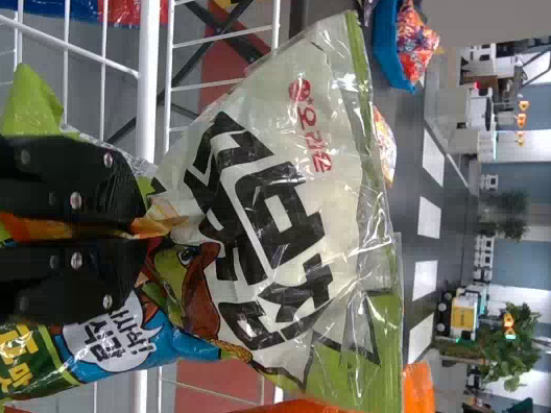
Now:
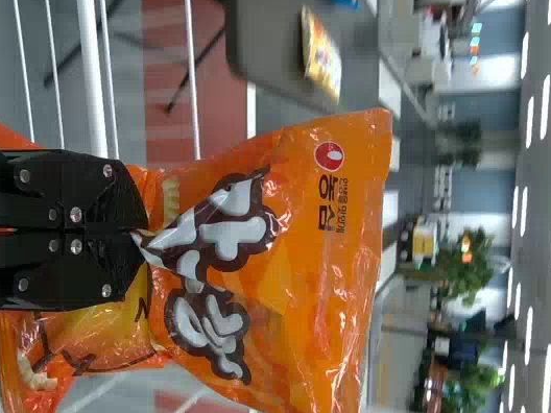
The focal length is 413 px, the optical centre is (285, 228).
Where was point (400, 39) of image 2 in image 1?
[445, 110]
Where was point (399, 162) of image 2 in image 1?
[439, 229]
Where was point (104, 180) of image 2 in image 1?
on the gripper
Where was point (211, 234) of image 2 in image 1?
moved
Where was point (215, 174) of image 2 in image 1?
moved
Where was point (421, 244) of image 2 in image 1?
[459, 317]
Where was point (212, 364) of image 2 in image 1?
moved
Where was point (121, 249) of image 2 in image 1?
on the gripper
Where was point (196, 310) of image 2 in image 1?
moved
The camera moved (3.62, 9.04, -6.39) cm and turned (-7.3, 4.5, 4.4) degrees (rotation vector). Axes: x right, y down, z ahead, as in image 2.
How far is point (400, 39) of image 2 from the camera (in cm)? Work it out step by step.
In image 1: (445, 110)
Lens distortion: small
With the camera's turn undone = (445, 110) rotated by (7.3, -4.5, -4.4) degrees = (404, 43)
Disparity in x = 404 − 400 = 4 px, too small to triangulate
Depth by eye ≈ 530.5 cm
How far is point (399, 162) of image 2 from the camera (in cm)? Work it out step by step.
In image 1: (439, 229)
Lens distortion: small
With the camera's turn undone = (439, 229) rotated by (7.3, -4.5, -4.4) degrees = (402, 166)
Disparity in y = 166 − 162 = 4 px, too small to triangulate
Depth by eye ≈ 679.0 cm
